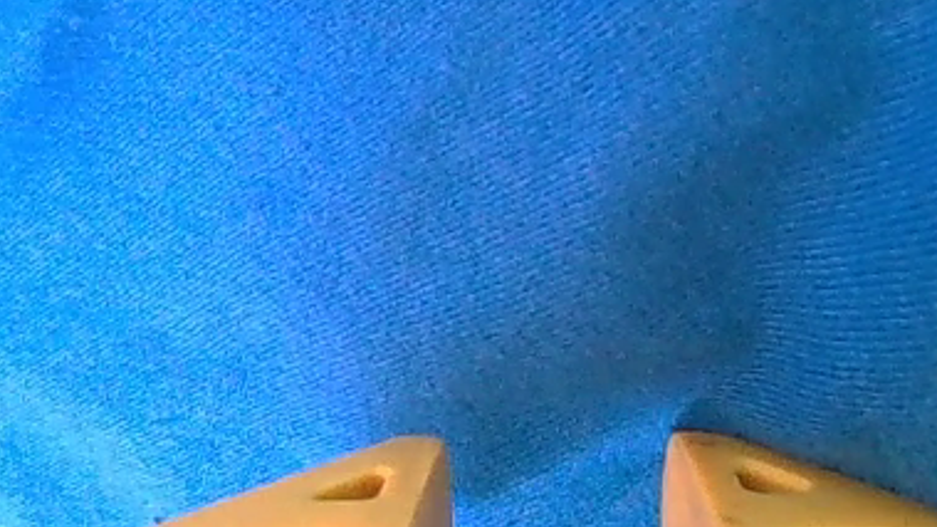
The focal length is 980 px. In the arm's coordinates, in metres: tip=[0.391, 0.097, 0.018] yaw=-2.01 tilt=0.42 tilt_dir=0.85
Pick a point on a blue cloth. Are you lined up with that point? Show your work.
Blue cloth: pixel (545, 1)
Going straight down, the gripper lands at: (563, 481)
Offset right in the picture ≈ -0.001 m
Offset up in the picture ≈ 0.047 m
Picture right, in the arm's axes = (cos(yaw), sin(yaw)) = (cos(-2.01), sin(-2.01)) = (-0.425, -0.905)
Picture up, in the arm's axes = (-sin(yaw), cos(yaw)) = (0.905, -0.425)
Move = offset right × picture right + offset up × picture up = -0.001 × (-0.425, -0.905) + 0.047 × (0.905, -0.425) = (0.043, -0.019) m
Goal = tip + move = (0.391, 0.097) + (0.043, -0.019) = (0.434, 0.078) m
Length of the move = √(0.043² + (-0.019)²) = 0.047 m
Lined up (within 0.02 m)? 0.047 ≥ 0.02, so no
